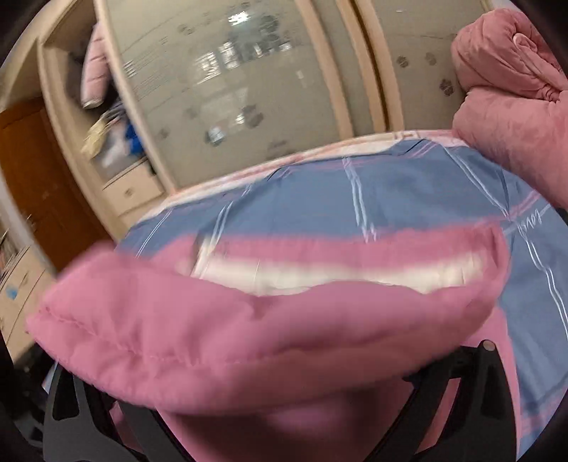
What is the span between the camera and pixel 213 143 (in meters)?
0.821

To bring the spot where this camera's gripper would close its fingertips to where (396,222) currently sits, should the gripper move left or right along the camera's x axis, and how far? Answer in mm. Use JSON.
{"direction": "right", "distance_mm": 200}

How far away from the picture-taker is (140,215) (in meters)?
1.134

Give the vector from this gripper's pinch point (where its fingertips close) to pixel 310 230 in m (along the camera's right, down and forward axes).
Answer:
(0.054, -0.040, 0.272)

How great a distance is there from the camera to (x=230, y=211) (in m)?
0.539

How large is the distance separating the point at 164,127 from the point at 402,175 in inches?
35.68

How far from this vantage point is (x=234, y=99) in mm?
711

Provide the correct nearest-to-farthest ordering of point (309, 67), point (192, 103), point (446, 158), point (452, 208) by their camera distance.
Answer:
point (452, 208), point (446, 158), point (309, 67), point (192, 103)

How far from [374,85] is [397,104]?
0.384ft

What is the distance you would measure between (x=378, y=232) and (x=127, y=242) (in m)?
0.808

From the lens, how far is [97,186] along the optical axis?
3.173ft

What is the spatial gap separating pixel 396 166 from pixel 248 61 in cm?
62.9

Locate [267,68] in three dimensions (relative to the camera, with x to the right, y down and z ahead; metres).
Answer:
(-0.047, -0.596, 0.632)

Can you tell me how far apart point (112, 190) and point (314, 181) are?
122.8 cm

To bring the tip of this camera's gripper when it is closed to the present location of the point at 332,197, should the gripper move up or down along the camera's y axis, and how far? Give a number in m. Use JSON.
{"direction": "up", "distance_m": 0.113}

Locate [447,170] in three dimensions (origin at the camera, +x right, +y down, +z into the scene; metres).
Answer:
(0.414, -0.154, 0.411)

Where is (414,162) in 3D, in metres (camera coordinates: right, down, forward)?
(0.354, -0.184, 0.481)

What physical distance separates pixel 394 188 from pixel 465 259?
0.239 meters

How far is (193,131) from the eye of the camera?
0.790 metres

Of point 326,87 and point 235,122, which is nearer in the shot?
point 326,87

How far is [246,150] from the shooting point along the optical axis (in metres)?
0.839

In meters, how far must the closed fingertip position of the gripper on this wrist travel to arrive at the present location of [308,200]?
0.372

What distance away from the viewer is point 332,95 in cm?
67.6

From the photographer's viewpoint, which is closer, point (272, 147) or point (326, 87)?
point (326, 87)

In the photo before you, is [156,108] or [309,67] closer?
[309,67]

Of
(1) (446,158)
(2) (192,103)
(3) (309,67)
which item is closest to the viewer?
(1) (446,158)

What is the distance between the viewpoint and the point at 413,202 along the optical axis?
37.4cm
